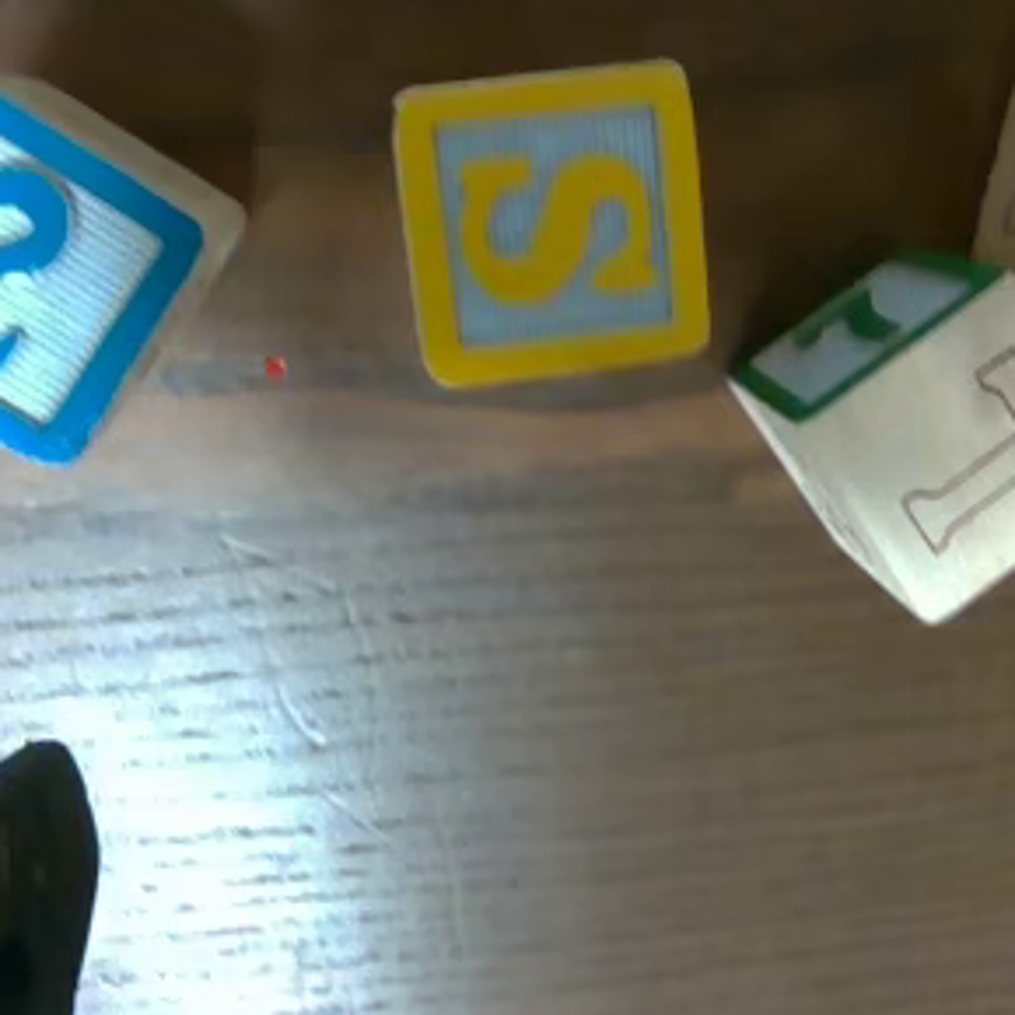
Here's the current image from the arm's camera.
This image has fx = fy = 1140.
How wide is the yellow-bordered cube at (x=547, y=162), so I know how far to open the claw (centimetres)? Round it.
3 centimetres
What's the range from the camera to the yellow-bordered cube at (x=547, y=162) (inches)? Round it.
4 inches
